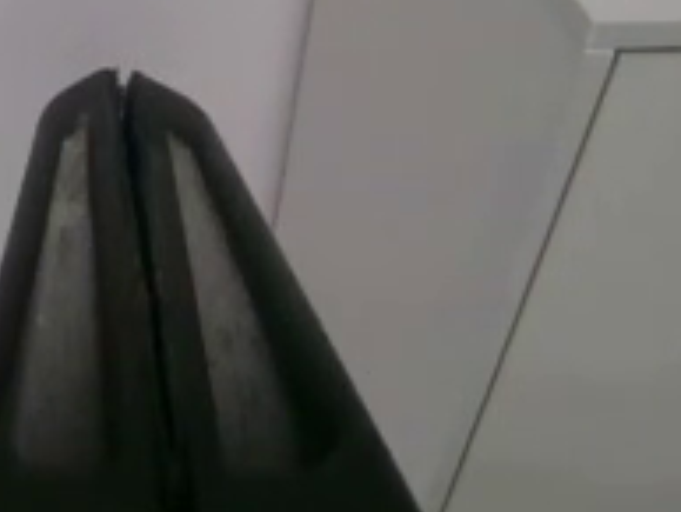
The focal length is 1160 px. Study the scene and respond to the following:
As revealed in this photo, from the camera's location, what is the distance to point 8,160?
24.95 inches

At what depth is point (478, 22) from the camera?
41.1 cm

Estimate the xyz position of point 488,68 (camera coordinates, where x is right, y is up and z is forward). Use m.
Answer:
(0.047, 0.063, 0.408)

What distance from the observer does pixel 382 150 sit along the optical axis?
0.52 metres

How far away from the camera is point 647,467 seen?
51.1 centimetres

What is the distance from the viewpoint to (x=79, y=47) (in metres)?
0.60

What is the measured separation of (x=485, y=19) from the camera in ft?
1.34

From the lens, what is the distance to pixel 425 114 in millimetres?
470

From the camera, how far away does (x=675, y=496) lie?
534 millimetres

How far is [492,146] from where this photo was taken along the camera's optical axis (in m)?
0.41

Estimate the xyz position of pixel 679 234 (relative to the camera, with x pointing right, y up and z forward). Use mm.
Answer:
(103, 8, 409)

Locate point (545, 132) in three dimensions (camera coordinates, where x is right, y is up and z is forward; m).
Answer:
(0.058, 0.038, 0.372)
